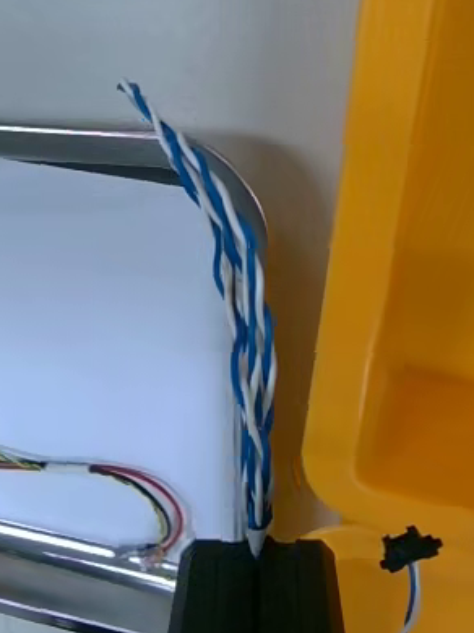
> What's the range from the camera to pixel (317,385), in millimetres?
187 mm
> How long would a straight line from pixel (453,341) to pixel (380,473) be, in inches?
2.6 in
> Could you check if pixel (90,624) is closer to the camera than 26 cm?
nope
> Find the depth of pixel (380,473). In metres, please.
0.205 m
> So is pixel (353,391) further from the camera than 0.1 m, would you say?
yep
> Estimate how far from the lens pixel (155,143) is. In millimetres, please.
200 mm
